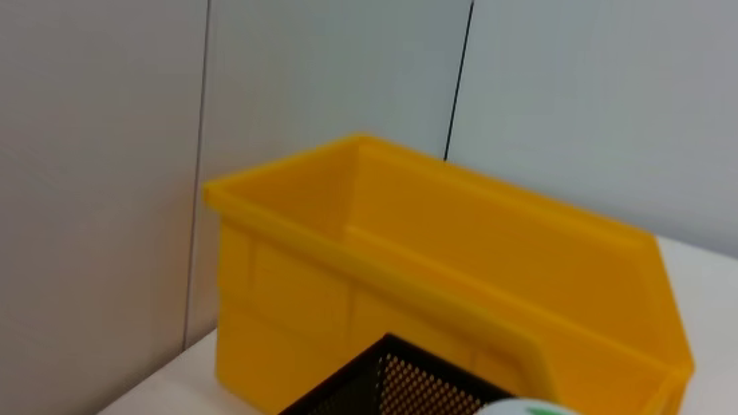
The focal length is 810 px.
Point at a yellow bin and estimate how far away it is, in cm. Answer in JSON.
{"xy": [452, 263], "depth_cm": 47.9}
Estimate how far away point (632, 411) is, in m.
0.416
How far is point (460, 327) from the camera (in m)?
0.332
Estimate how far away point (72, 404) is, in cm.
41.7
